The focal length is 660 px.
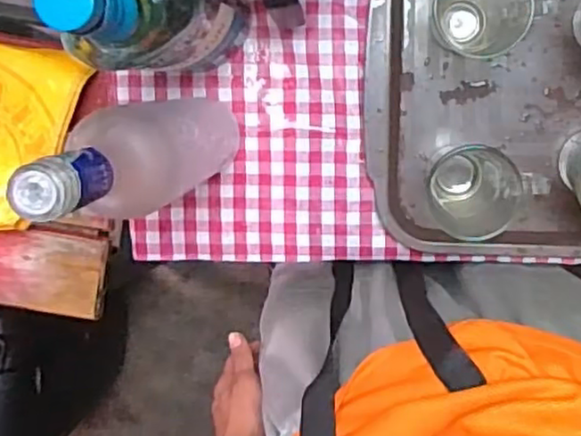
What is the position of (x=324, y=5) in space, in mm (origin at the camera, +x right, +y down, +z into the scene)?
(31, -191, 576)

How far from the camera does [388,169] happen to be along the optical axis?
23.36 inches

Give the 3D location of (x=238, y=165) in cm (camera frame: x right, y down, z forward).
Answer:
(-4.8, -5.0, 62.4)

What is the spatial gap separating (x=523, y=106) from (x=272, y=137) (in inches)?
9.21

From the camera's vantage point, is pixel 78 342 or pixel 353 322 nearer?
pixel 353 322

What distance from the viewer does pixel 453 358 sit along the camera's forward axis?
0.449 m

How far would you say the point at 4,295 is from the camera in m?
0.952

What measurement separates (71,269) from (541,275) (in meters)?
0.631

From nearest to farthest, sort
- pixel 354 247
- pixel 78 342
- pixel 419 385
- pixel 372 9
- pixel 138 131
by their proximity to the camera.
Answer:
pixel 138 131
pixel 419 385
pixel 372 9
pixel 354 247
pixel 78 342

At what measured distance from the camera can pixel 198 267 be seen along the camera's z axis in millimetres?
1355

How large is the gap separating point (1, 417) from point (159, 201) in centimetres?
69.6

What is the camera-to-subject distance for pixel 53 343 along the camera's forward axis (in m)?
1.021

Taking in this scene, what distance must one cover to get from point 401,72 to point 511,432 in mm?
325

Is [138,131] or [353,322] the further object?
[353,322]

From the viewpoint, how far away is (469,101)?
58.4 cm

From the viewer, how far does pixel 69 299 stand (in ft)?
3.062

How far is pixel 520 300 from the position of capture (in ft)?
1.757

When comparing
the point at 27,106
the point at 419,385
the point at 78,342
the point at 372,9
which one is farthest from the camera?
the point at 78,342

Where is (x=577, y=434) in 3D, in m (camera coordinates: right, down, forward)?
(0.174, 0.131, 0.396)

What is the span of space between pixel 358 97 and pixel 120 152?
0.258 m

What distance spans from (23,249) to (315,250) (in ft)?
1.593

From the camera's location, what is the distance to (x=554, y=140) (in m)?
0.585
